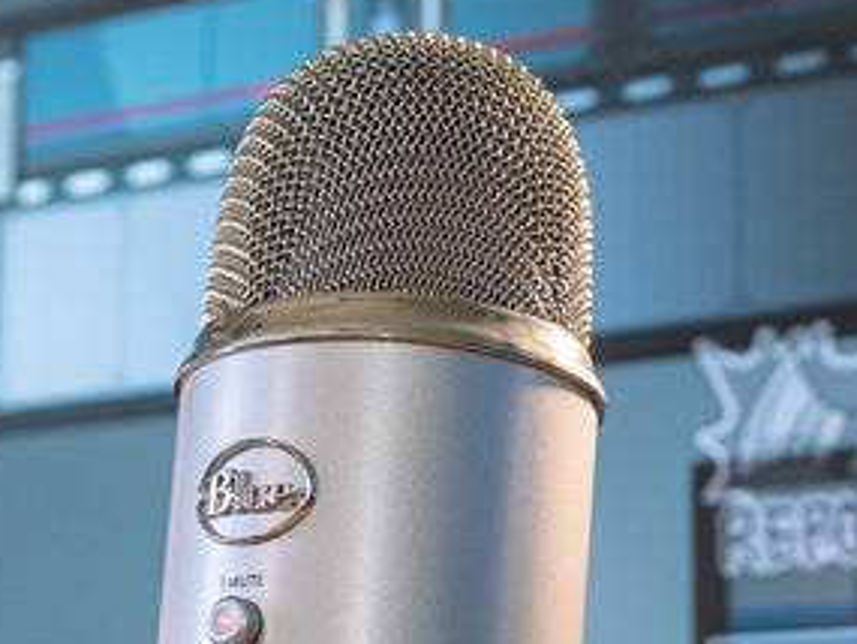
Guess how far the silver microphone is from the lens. The silver microphone sits about 54 cm away.
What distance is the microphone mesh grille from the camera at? Somewhere near 56 cm.
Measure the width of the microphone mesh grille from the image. Somewhere near 6 cm.
